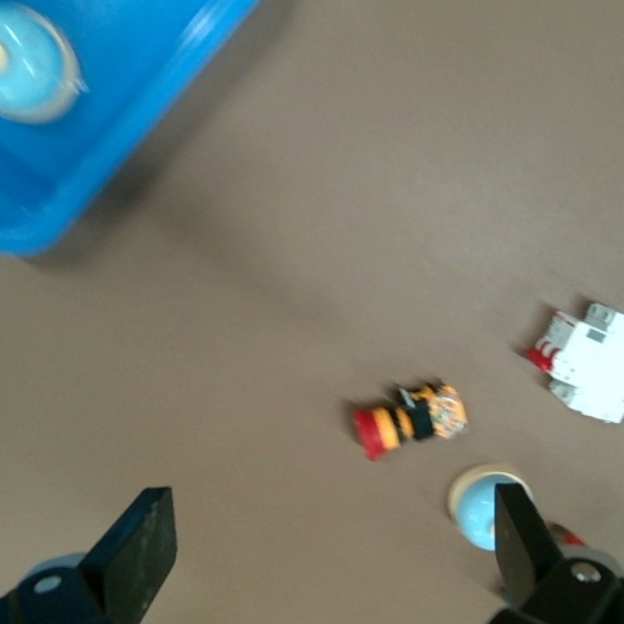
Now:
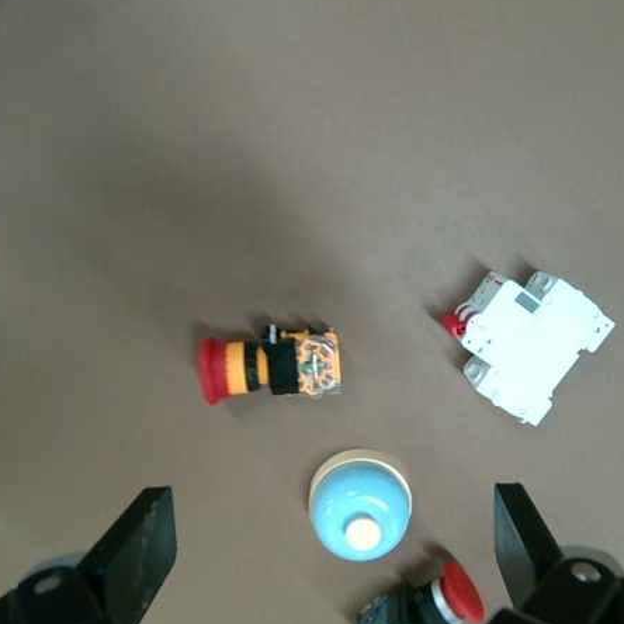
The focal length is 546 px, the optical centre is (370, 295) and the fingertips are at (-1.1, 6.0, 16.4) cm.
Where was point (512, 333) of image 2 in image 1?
[589, 360]
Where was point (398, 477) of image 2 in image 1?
[516, 480]
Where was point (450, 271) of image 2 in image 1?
[526, 317]
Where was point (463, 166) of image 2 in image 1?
[521, 236]
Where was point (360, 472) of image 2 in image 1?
[489, 484]
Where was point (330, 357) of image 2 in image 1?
[455, 406]
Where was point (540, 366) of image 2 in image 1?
[614, 379]
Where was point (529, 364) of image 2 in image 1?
[606, 381]
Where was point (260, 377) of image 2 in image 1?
[406, 432]
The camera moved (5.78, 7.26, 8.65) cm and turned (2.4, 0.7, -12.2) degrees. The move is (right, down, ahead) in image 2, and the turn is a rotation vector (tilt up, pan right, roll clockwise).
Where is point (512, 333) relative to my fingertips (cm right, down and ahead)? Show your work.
Same point in image 1: (589, 360)
Lens distortion: small
Corrected for the turn = (589, 360) rotated by (-2.4, -0.7, 12.2) degrees = (562, 427)
Disparity in y = 427 - 333 = 94 px
Pixels from centre = 427 - 295 = 132 px
Depth = (focal length * move down - pixels from centre * move ahead) / disparity = (546 * 7.26 - 132 * 8.65) / 94 = (3963.96 - 1141.8) / 94 = 2822.16 / 94 = 30.0 cm
Right of the camera = (x - centre x) * depth / focal length = (512 - 370) * 30.0 / 546 = 7.8 cm
Down from the camera = (y - centre y) * depth / focal length = (333 - 295) * 30.0 / 546 = 2.1 cm
From the fingertips = (right, down, depth) - fingertips = (7.8, 2.1, 30.0) - (-1.1, 6.0, 16.4) = (8.9, -3.9, 13.6) cm
If I closed now, would that point be between the fingertips? no
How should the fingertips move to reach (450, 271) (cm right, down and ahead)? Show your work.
Same point in image 1: (526, 317)
Lens distortion: small
Corrected for the turn = (526, 317) rotated by (-2.4, -0.7, 12.2) degrees = (509, 372)
Disparity in y = 372 - 271 = 101 px
Pixels from centre = 372 - 295 = 77 px
Depth = (focal length * move down - pixels from centre * move ahead) / disparity = (546 * 7.26 - 77 * 8.65) / 101 = (3963.96 - 666.05) / 101 = 3297.91 / 101 = 32.7 cm
Right of the camera = (x - centre x) * depth / focal length = (450 - 370) * 32.7 / 546 = 4.8 cm
Down from the camera = (y - centre y) * depth / focal length = (271 - 295) * 32.7 / 546 = -1.4 cm
From the fingertips = (right, down, depth) - fingertips = (4.8, -1.4, 32.7) - (-1.1, 6.0, 16.4) = (5.9, -7.4, 16.3) cm
If I closed now, would that point be between the fingertips? no
